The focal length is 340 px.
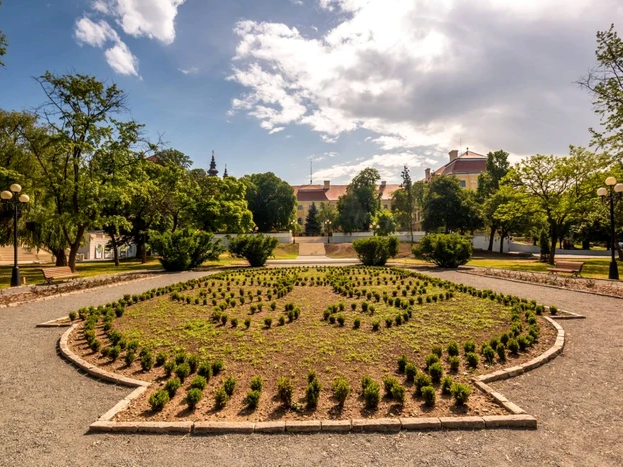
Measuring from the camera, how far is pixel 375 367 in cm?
520

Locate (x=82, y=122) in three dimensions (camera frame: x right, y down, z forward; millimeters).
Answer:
(-13503, -6547, 20321)

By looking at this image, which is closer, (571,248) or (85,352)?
(85,352)

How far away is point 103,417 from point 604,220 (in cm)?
3821

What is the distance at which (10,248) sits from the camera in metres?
43.2

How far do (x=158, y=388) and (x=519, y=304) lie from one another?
8760 mm

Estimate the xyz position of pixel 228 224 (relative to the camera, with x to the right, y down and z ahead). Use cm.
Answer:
(-941, -102, 3885)

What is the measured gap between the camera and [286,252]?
44.9 m

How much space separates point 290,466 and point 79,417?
2603mm

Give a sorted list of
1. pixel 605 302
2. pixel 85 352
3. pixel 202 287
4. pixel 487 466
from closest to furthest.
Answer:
pixel 487 466 → pixel 85 352 → pixel 605 302 → pixel 202 287

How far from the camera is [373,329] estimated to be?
23.4 ft

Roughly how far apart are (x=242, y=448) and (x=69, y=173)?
2399 centimetres

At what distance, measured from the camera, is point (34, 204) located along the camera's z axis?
22537 millimetres

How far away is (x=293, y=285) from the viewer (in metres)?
13.2

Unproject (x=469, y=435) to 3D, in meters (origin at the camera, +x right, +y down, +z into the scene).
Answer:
(1.61, 2.06, 3.44)

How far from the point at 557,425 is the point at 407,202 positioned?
58141 mm

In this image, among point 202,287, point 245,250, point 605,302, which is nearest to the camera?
point 605,302

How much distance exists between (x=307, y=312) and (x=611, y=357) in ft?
19.6

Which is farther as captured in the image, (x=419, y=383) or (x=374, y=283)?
(x=374, y=283)

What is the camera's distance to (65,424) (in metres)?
3.76

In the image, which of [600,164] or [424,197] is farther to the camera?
[424,197]

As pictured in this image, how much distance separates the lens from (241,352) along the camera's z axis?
19.3 feet

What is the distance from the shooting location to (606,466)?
114 inches
